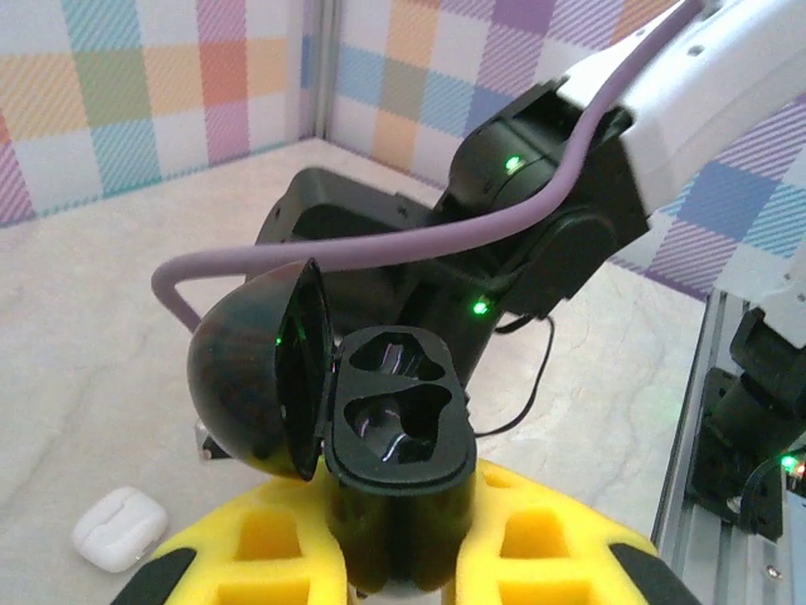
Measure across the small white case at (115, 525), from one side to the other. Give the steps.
Actual size: about 4.5 cm
Edge pixels: (94, 504), (144, 554)
Apparent size = sqrt((144 - 94)^2 + (554 - 504)^2) = 71 px
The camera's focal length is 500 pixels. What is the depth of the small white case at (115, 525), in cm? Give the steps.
Distance from the camera = focal length * actual size / apparent size = 500 * 4.5 / 71 = 31.7 cm
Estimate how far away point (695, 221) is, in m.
0.688
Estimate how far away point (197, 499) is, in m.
0.339
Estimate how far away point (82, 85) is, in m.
0.587
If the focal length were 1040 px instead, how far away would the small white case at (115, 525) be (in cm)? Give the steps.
Distance from the camera = focal length * actual size / apparent size = 1040 * 4.5 / 71 = 65.9 cm
